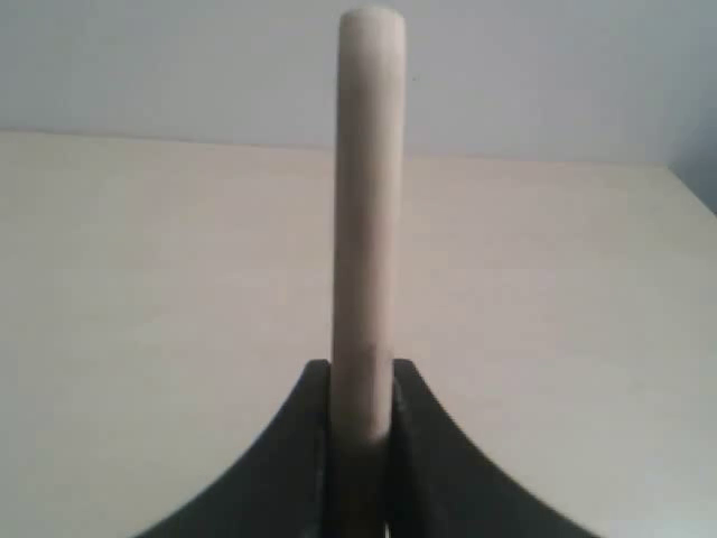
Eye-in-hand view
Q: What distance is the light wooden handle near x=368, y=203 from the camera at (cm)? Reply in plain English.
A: Looks like 8.4 cm.
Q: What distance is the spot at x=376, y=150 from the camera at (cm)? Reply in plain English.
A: Looks like 8.3 cm.
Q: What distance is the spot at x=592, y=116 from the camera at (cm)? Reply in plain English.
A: Looks like 55.6 cm.
